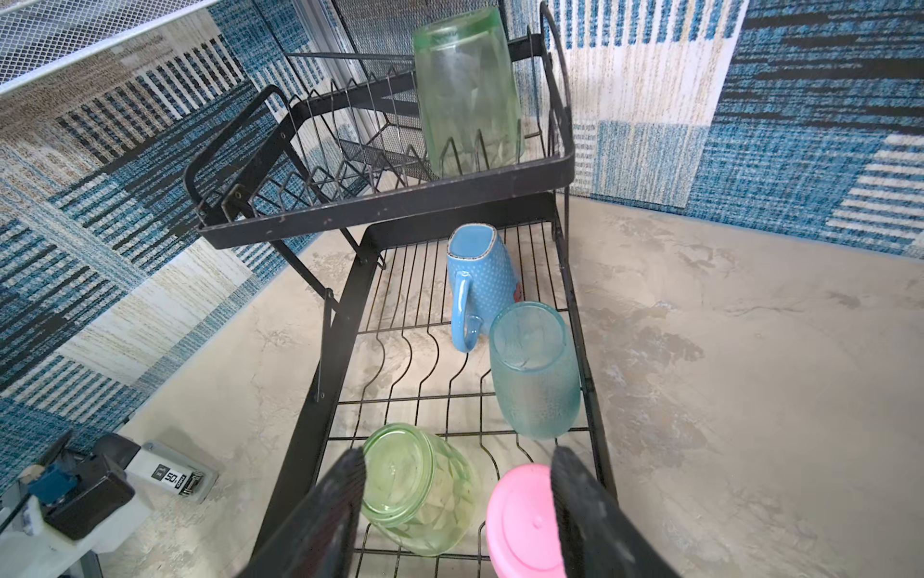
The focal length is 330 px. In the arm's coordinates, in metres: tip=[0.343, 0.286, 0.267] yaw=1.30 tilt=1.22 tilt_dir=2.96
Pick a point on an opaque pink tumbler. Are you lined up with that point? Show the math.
Opaque pink tumbler: pixel (521, 524)
Spot straight below the gripper: (513, 540)
Gap right in the picture ~ 0.005 m
Gap up in the picture ~ 0.007 m
Picture right, in the arm's axes = (cos(yaw), sin(yaw)) = (cos(1.30), sin(1.30)) = (0.267, 0.964)
Picture up, in the arm's axes = (-sin(yaw), cos(yaw)) = (-0.964, 0.267)
Move = gap right * picture right + gap up * picture up = 0.005 * (0.267, 0.964) + 0.007 * (-0.964, 0.267) = (-0.005, 0.007) m
New position = tip + move = (0.343, 0.286) + (-0.005, 0.007) = (0.338, 0.293) m
Length of the move = sqrt((-0.005)**2 + 0.007**2) = 0.009 m
Lined up (within 0.02 m)? 0.009 < 0.02, so yes
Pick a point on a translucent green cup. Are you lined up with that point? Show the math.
Translucent green cup: pixel (421, 482)
Spot straight below the gripper: (513, 540)
Gap right in the picture ~ -0.063 m
Gap up in the picture ~ 0.034 m
Picture right, in the arm's axes = (cos(yaw), sin(yaw)) = (cos(1.30), sin(1.30)) = (0.267, 0.964)
Picture up, in the arm's axes = (-sin(yaw), cos(yaw)) = (-0.964, 0.267)
Move = gap right * picture right + gap up * picture up = -0.063 * (0.267, 0.964) + 0.034 * (-0.964, 0.267) = (-0.050, -0.052) m
New position = tip + move = (0.343, 0.286) + (-0.050, -0.052) = (0.293, 0.234) m
Length of the move = sqrt((-0.050)**2 + (-0.052)**2) = 0.072 m
Lined up (within 0.02 m)? 0.072 >= 0.02, so no
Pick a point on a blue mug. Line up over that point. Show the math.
Blue mug: pixel (485, 285)
Spot straight below the gripper: (513, 540)
Gap right in the picture ~ -0.008 m
Gap up in the picture ~ 0.200 m
Picture right, in the arm's axes = (cos(yaw), sin(yaw)) = (cos(1.30), sin(1.30)) = (0.267, 0.964)
Picture up, in the arm's axes = (-sin(yaw), cos(yaw)) = (-0.964, 0.267)
Move = gap right * picture right + gap up * picture up = -0.008 * (0.267, 0.964) + 0.200 * (-0.964, 0.267) = (-0.195, 0.046) m
New position = tip + move = (0.343, 0.286) + (-0.195, 0.046) = (0.148, 0.332) m
Length of the move = sqrt((-0.195)**2 + 0.046**2) = 0.200 m
Lined up to begin with (within 0.02 m)? 0.200 >= 0.02, so no
